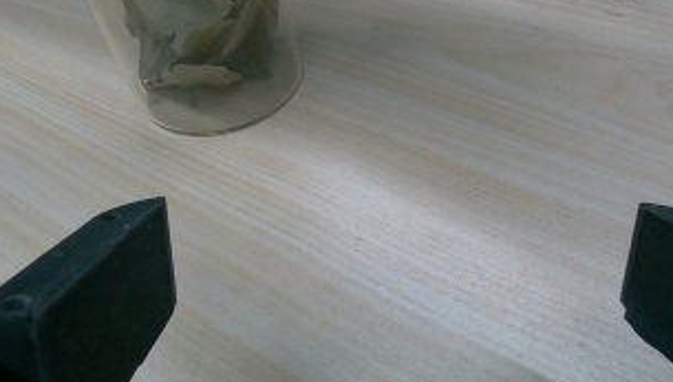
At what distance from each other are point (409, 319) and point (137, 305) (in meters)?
0.071

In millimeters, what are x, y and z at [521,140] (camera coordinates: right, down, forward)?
(62, -17, 158)

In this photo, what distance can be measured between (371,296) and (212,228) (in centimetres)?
5.3

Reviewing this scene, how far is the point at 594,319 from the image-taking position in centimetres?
11.9

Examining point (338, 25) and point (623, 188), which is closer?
point (623, 188)

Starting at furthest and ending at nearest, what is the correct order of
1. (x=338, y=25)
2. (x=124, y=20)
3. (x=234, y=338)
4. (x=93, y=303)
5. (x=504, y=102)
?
1. (x=338, y=25)
2. (x=504, y=102)
3. (x=124, y=20)
4. (x=234, y=338)
5. (x=93, y=303)

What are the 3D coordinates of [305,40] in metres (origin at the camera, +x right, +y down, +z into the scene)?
(-0.013, -0.065, 0.206)

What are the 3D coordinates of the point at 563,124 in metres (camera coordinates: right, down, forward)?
(0.078, -0.023, 0.161)

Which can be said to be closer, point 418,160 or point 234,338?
point 234,338

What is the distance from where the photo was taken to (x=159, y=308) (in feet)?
0.271

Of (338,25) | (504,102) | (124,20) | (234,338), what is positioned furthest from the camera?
(338,25)

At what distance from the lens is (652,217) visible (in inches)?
3.11

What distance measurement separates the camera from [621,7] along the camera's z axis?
0.201 m

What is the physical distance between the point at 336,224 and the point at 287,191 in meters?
0.021

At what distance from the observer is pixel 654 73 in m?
0.173

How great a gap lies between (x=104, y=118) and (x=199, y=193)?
0.197 ft

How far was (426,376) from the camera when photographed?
0.114 metres

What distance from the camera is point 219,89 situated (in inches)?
6.39

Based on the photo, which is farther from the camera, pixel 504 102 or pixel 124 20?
pixel 504 102

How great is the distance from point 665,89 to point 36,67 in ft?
0.837

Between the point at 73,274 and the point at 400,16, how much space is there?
185 mm

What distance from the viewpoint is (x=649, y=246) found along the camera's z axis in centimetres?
8.0

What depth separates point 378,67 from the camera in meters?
0.190
